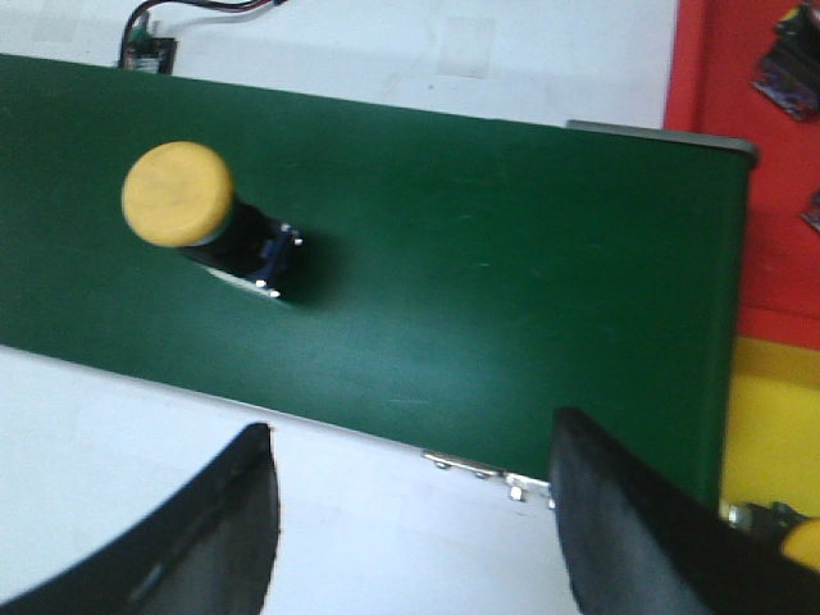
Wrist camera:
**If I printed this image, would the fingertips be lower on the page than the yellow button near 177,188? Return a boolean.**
True.

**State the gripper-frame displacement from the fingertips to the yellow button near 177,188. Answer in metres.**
Left 0.076 metres / up 0.031 metres / forward 0.101 metres.

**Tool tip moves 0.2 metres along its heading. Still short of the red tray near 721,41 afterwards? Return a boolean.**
True

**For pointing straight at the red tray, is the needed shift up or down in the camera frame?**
Up.

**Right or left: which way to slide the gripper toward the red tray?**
Right.

